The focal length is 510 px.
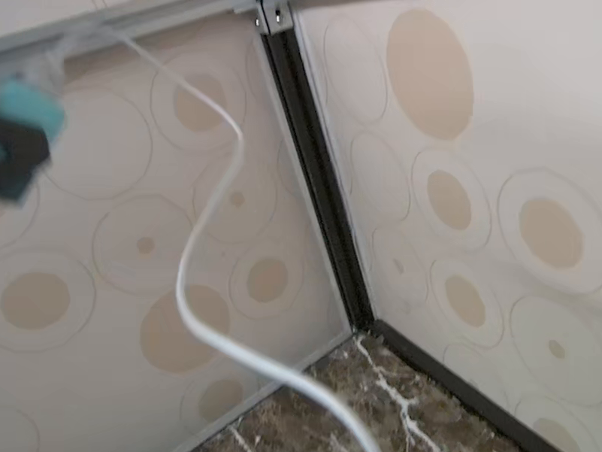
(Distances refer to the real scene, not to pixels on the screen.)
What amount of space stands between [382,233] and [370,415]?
0.195 m

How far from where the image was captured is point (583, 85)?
0.293 meters

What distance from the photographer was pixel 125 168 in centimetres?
56.0

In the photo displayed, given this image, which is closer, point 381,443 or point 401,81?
point 401,81

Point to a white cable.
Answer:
[307, 386]

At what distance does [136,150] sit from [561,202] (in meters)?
0.420

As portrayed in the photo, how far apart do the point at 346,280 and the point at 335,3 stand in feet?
1.137

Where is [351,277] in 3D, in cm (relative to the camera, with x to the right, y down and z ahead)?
(7.4, 6.7, 69.7)

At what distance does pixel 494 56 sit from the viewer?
0.344 meters

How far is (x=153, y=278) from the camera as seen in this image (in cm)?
60.3

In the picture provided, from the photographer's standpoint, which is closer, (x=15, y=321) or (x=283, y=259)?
(x=15, y=321)

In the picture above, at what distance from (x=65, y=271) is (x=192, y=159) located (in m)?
0.167

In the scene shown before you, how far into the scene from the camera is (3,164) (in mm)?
219

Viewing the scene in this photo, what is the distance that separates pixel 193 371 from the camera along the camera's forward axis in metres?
0.656

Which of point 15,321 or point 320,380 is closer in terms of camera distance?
point 15,321

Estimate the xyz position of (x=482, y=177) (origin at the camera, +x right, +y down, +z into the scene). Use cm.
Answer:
(15.6, -3.8, 41.1)

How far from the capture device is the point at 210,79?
574 mm

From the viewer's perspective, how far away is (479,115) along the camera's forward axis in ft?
1.261
